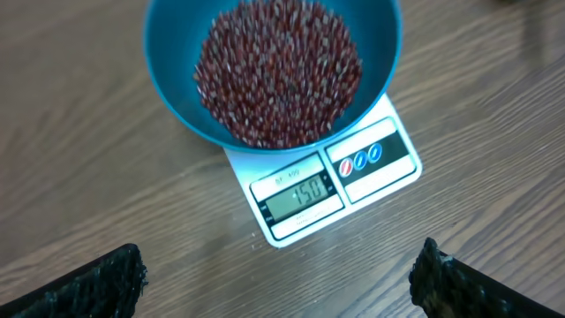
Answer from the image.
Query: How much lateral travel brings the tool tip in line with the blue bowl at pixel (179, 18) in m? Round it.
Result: left: 0.08
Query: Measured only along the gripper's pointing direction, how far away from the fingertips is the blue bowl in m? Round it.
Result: 0.17
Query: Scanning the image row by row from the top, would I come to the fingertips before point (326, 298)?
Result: yes
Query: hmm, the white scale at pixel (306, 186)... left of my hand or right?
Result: right
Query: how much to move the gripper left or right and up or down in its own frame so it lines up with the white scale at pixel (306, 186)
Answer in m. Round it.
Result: right: 0.02 / down: 0.06
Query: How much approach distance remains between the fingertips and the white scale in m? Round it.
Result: 0.15
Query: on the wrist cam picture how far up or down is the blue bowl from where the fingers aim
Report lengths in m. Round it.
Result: up: 0.07
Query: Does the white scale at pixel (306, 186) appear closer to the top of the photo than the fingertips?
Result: yes
